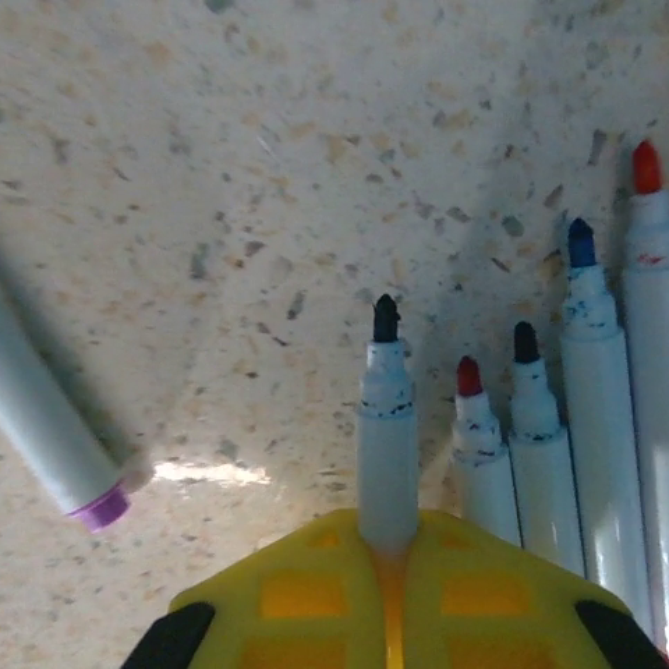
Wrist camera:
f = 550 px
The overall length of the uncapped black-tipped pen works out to 0.036 metres.
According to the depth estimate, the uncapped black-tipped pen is 0.076 metres from the camera.
